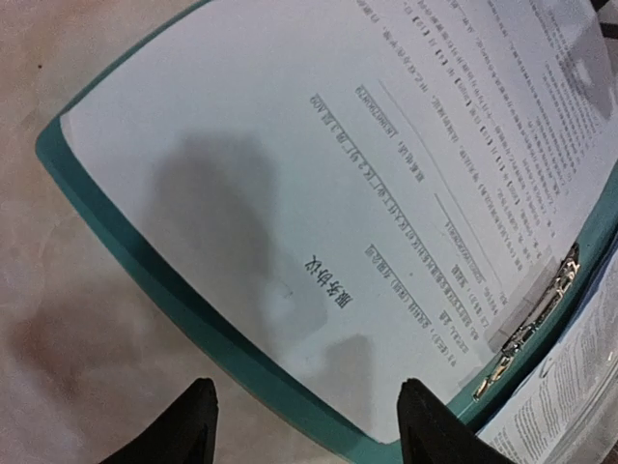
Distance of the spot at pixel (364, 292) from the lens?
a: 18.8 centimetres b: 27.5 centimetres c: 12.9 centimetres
c
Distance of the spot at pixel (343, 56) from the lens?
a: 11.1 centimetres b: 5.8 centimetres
a
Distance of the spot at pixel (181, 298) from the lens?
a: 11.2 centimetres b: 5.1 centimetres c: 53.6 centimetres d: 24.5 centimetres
a
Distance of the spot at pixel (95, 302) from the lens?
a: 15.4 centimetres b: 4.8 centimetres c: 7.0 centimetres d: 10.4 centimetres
d
